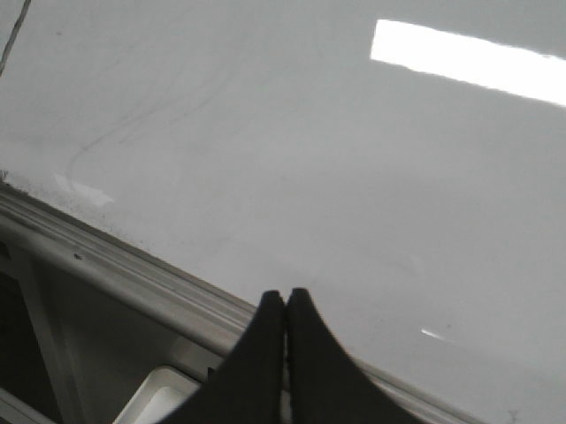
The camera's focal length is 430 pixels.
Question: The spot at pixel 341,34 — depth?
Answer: I'd say 0.176 metres.

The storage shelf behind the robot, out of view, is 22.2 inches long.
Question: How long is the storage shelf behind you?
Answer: The storage shelf behind me is 22.2 inches long.

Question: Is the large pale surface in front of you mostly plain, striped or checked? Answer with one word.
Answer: Plain

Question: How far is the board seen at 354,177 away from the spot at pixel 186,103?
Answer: They're about 0.079 metres apart.

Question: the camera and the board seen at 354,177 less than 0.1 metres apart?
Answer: No.

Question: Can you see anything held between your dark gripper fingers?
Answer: No, I can't see anything held between my gripper fingers.

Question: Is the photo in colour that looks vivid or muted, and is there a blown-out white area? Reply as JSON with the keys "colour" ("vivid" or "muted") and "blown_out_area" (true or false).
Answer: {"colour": "muted", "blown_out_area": true}

